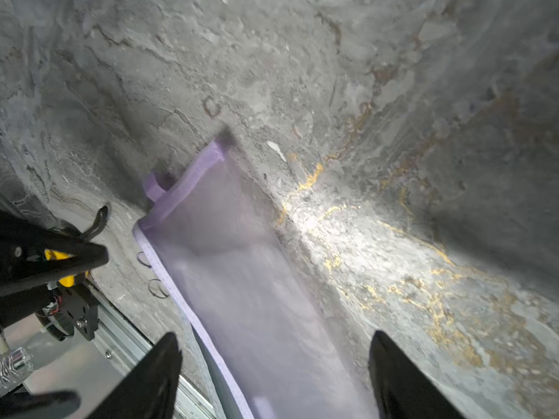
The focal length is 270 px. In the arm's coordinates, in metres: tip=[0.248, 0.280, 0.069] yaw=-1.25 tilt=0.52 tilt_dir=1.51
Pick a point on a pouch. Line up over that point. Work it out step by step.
Pouch: at (237, 278)
Where the gripper would land: (333, 263)
Gap right in the picture ≈ -0.070 m
Gap up in the picture ≈ -0.029 m
Picture right, in the arm's axes = (cos(yaw), sin(yaw)) = (cos(-1.25), sin(-1.25)) = (0.315, -0.949)
Picture up, in the arm's axes = (-sin(yaw), cos(yaw)) = (0.949, 0.315)
Move = gap right × picture right + gap up × picture up = -0.070 × (0.315, -0.949) + (-0.029) × (0.949, 0.315) = (-0.050, 0.057) m
New position = tip + move = (0.248, 0.280) + (-0.050, 0.057) = (0.198, 0.337) m
Length of the move = √((-0.050)² + 0.057²) = 0.076 m
Lined up to begin with (within 0.02 m)? 0.076 ≥ 0.02, so no
